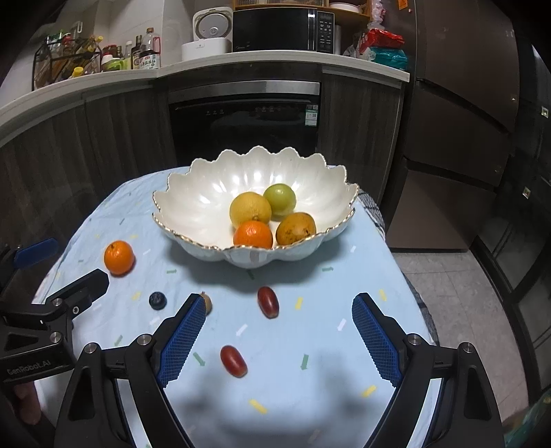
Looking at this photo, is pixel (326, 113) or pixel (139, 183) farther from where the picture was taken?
Pixel (326, 113) is deeper.
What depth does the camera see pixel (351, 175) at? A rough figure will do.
About 834 millimeters from the camera.
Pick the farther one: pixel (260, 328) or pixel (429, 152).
Looks like pixel (429, 152).
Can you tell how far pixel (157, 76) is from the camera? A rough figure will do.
It's about 536 millimeters away.
